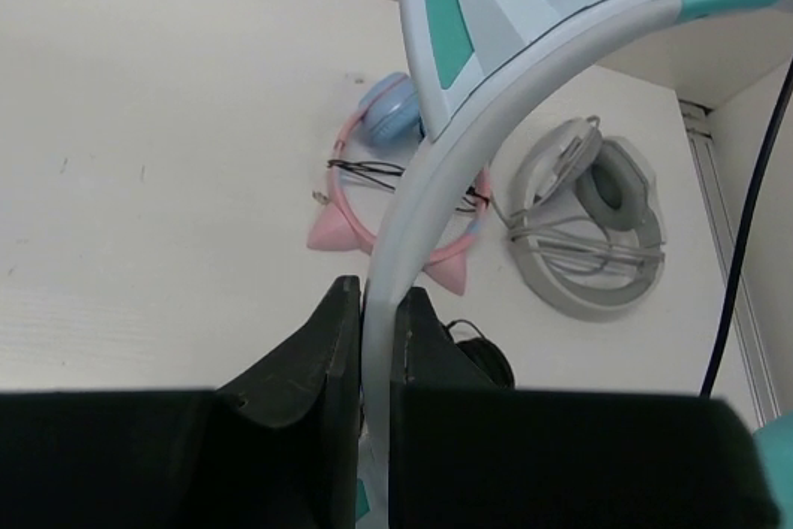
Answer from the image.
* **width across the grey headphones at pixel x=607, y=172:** 18.5 cm
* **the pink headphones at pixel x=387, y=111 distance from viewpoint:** 59.2 cm
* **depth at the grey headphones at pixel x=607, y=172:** 67.8 cm
